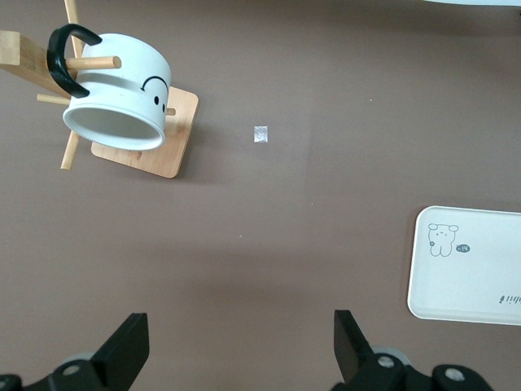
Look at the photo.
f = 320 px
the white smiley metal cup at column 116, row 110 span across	9.9 cm
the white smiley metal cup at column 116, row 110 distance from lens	28.3 cm
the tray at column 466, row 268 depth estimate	61.0 cm
